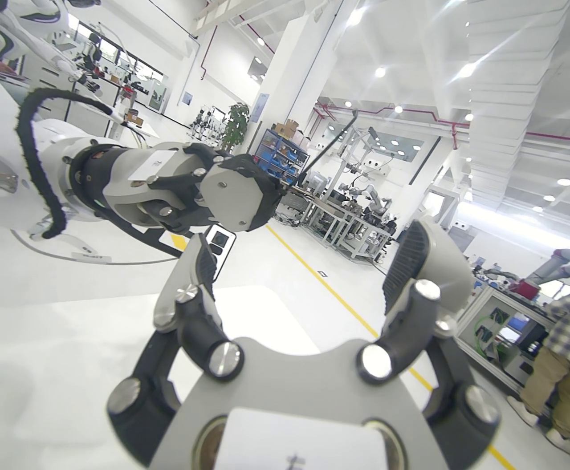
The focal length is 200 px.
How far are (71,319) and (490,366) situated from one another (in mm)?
3291

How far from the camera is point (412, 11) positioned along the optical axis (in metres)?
3.826

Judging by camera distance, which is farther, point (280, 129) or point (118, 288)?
point (280, 129)

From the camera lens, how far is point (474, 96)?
4258 millimetres

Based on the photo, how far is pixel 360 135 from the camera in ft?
13.484

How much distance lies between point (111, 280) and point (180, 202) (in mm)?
1428

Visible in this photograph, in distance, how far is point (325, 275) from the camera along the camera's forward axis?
264.2cm

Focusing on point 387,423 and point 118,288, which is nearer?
point 387,423

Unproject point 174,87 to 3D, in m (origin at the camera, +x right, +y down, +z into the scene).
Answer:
(-3.625, -3.769, 5.646)

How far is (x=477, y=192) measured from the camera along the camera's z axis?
6.218 metres

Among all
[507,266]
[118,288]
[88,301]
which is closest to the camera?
[88,301]

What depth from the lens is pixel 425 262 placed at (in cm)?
7.3

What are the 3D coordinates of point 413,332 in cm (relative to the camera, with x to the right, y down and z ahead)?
(3.4, 3.5, 6.1)

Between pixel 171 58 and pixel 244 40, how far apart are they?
2148 millimetres

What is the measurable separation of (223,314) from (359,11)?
20.969ft

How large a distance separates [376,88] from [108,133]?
20.870ft

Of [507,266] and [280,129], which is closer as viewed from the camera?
[280,129]

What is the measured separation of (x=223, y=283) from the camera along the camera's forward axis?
153.8 cm

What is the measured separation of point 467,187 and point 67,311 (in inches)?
329.37

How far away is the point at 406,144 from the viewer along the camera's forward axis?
22.070ft

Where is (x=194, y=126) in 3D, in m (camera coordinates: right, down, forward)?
(-3.065, -2.663, 5.647)

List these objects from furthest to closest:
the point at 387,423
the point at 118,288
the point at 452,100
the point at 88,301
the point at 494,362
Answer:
the point at 452,100 → the point at 494,362 → the point at 118,288 → the point at 88,301 → the point at 387,423

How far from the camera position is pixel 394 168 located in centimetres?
676.0
